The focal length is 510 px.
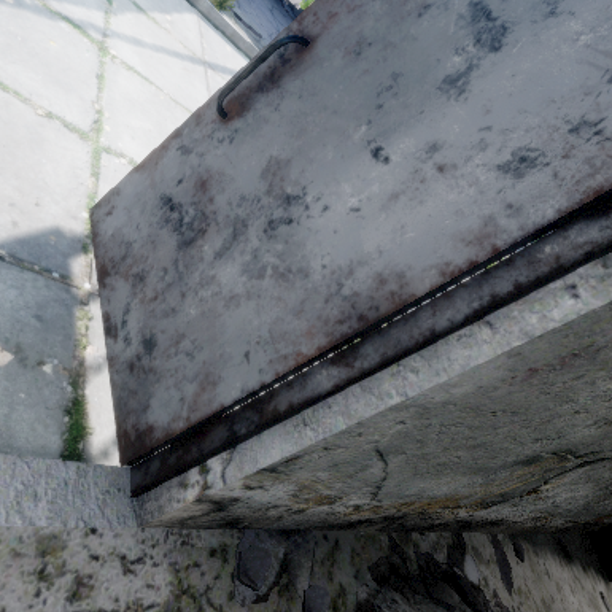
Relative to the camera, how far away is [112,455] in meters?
2.00

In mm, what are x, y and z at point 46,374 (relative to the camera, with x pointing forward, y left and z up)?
(1938, 962, -243)

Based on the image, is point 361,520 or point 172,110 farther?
point 172,110

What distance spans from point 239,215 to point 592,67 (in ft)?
3.69

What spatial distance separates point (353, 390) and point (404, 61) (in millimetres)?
981

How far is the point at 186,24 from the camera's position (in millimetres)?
4668

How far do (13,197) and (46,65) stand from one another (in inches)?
42.2

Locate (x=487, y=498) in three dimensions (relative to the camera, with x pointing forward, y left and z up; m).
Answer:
(2.81, -0.97, -1.01)

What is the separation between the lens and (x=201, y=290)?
1.81 meters

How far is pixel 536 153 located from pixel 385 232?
430 millimetres

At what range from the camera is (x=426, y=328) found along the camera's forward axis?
1323mm

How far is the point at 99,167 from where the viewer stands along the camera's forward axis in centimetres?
271

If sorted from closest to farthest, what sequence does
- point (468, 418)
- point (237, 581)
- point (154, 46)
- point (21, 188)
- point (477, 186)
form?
point (477, 186) < point (468, 418) < point (237, 581) < point (21, 188) < point (154, 46)

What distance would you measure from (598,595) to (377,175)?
606cm

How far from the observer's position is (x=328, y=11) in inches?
66.1

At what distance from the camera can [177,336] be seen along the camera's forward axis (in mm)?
1837

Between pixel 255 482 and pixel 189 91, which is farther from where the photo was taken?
pixel 189 91

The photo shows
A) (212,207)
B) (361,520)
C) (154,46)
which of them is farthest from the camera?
(154,46)

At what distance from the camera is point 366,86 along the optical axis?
5.01 ft

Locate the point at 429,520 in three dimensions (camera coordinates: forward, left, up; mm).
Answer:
(3025, -710, -1208)

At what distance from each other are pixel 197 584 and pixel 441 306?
4.49ft

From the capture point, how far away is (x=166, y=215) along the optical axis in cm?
200

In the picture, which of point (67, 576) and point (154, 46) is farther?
point (154, 46)
